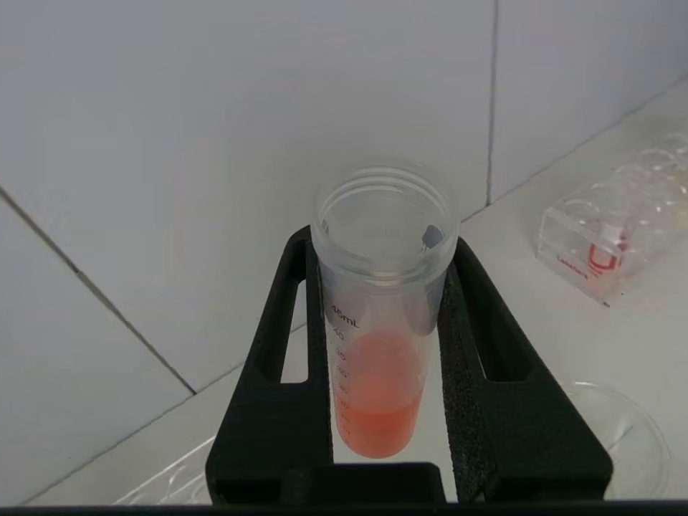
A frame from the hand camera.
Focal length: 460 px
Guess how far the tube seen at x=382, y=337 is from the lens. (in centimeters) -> Somewhere near 11.6cm.
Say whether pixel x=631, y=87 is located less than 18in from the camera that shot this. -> Nope
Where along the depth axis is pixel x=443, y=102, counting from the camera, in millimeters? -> 422mm, roughly.
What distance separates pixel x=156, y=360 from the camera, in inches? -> Around 16.6in.
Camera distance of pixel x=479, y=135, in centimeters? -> The camera is 47.7cm from pixel x=479, y=135.
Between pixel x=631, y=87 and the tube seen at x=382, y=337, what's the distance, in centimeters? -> About 62.2cm apart.
